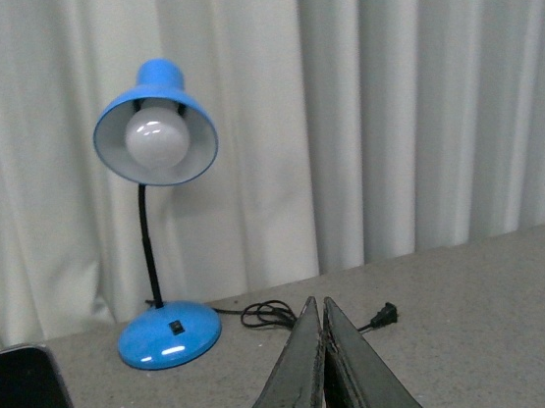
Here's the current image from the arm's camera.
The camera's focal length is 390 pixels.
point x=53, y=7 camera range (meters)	0.500
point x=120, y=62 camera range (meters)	0.530
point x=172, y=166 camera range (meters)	0.388
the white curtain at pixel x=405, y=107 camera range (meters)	0.661
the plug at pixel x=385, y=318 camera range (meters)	0.530
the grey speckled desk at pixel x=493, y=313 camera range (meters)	0.535
